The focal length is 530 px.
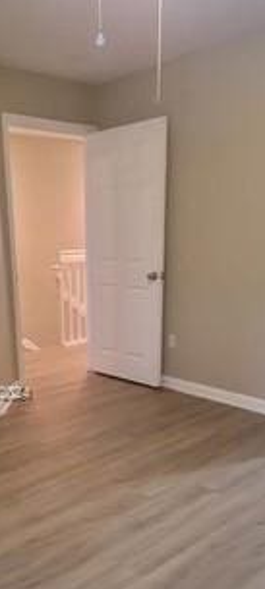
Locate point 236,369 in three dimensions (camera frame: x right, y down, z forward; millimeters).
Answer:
(781, 590, 4018)

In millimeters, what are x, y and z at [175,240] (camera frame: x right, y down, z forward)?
(328, -393, 4416)

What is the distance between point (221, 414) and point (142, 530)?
66.7 inches

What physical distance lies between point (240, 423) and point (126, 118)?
2695mm

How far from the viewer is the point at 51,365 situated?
5.26 meters

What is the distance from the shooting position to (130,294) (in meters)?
4.61

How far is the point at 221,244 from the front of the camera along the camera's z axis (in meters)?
4.10

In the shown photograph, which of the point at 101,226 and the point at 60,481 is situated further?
the point at 101,226

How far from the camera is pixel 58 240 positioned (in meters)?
6.23

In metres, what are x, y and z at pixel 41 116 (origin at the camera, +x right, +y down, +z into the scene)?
(-0.74, -1.37, 4.53)

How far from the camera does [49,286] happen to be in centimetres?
613

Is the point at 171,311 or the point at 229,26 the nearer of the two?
the point at 229,26

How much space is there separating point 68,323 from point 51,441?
2.97 m

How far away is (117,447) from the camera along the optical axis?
3195 millimetres

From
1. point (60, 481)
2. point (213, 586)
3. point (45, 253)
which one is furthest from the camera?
point (45, 253)

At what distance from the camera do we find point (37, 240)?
6.08m

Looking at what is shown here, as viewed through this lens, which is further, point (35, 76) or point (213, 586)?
point (35, 76)

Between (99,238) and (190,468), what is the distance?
2.48m

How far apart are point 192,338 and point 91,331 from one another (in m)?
1.10

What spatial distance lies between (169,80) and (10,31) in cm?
133

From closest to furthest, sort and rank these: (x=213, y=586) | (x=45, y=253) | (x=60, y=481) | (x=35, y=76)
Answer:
(x=213, y=586)
(x=60, y=481)
(x=35, y=76)
(x=45, y=253)

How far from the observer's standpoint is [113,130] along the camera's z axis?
4.59m

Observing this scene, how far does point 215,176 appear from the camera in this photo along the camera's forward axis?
4126 mm
